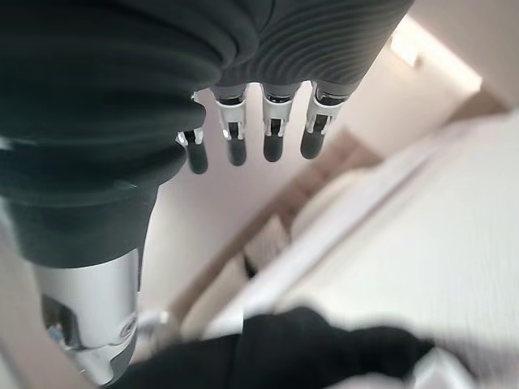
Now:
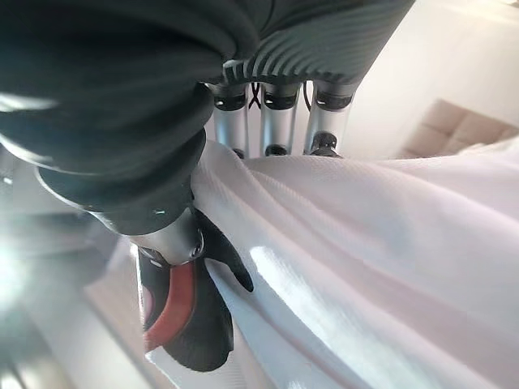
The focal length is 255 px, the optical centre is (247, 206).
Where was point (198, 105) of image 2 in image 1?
on the gripper
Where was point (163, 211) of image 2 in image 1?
moved
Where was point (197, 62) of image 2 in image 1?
on the gripper
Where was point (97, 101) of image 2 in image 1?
on the gripper
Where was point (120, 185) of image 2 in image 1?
on the gripper
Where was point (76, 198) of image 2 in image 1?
moved
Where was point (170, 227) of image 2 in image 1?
on the gripper
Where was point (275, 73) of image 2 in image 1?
on the gripper
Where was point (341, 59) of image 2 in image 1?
on the gripper
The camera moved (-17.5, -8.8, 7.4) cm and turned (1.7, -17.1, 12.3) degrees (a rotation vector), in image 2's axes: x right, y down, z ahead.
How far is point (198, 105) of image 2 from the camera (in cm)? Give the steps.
In image 1: it moves with the camera, so can't triangulate
Estimated depth: about 6.3 cm
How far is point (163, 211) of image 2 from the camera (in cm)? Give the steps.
In image 1: it moved, so can't triangulate
Estimated depth: about 7.5 cm
